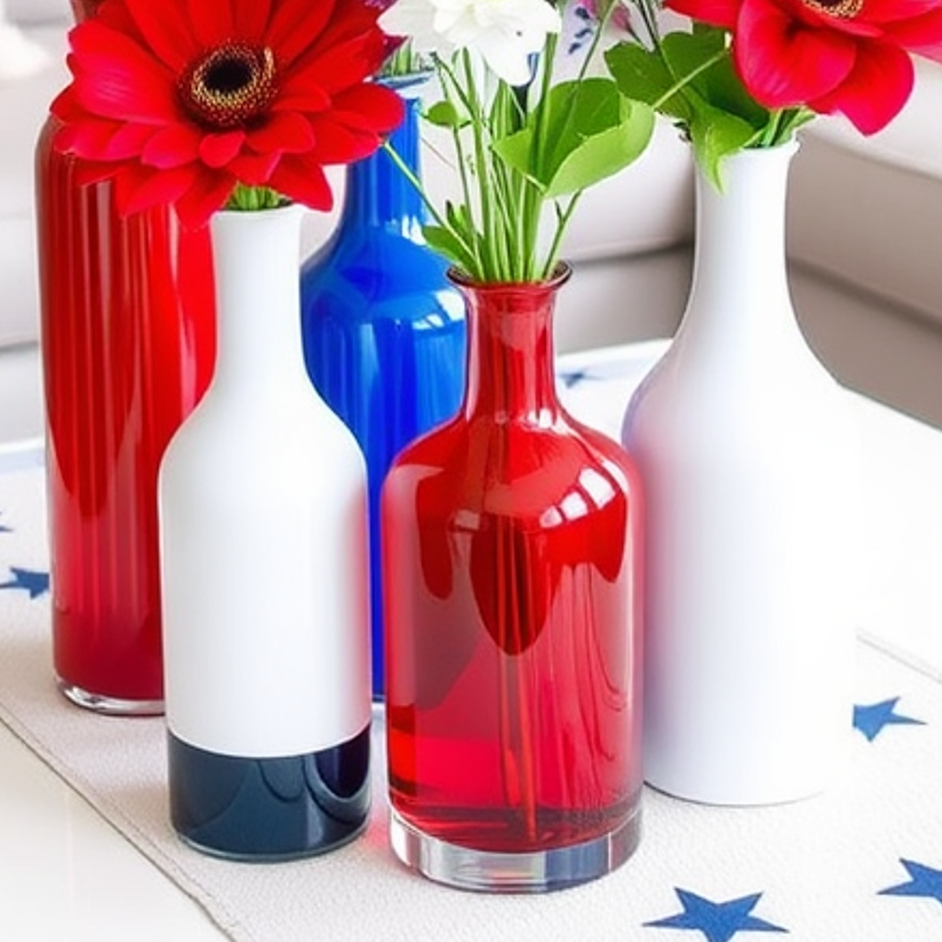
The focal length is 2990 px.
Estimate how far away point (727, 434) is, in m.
1.264
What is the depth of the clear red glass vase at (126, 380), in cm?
136.0
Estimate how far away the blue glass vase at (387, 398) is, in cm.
135.4
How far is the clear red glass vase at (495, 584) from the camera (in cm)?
118.1
